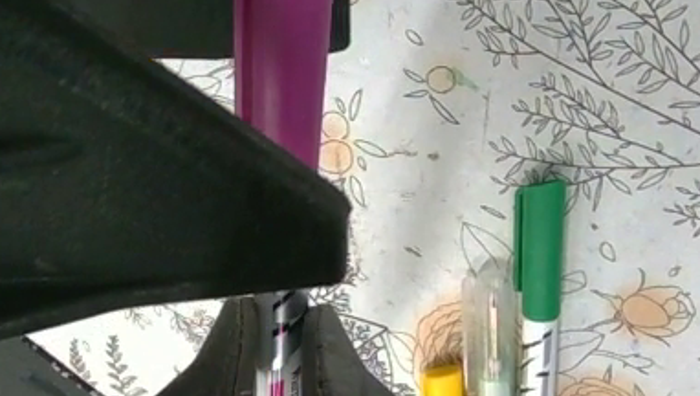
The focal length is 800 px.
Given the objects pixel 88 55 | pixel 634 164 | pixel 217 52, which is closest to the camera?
pixel 88 55

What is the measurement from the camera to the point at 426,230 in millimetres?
250

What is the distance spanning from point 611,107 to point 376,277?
0.088 m

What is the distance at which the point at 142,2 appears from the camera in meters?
0.134

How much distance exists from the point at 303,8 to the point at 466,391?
0.174 metres

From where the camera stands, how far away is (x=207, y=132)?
83 millimetres

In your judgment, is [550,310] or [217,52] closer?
[217,52]

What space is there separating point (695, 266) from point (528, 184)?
5.1 centimetres

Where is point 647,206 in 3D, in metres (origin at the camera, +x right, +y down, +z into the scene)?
(0.082, 0.002, 0.228)

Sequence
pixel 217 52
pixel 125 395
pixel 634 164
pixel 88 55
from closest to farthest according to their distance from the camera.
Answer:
pixel 88 55 → pixel 217 52 → pixel 634 164 → pixel 125 395

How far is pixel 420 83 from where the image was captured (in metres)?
0.239

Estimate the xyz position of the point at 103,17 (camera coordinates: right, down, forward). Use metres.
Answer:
(-0.043, -0.031, 0.136)

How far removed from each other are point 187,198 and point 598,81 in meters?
0.165

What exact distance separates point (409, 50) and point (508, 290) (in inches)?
3.08

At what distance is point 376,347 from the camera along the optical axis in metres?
0.266

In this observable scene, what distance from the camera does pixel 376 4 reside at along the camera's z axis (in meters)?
0.237

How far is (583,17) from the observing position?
22.1cm

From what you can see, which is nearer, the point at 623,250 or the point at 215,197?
the point at 215,197

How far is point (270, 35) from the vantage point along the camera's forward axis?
0.113 metres

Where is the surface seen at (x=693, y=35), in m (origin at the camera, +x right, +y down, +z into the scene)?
(0.089, -0.042, 0.214)

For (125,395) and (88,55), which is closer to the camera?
(88,55)

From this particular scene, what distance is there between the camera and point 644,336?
237 millimetres

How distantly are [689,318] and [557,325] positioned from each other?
3.6cm
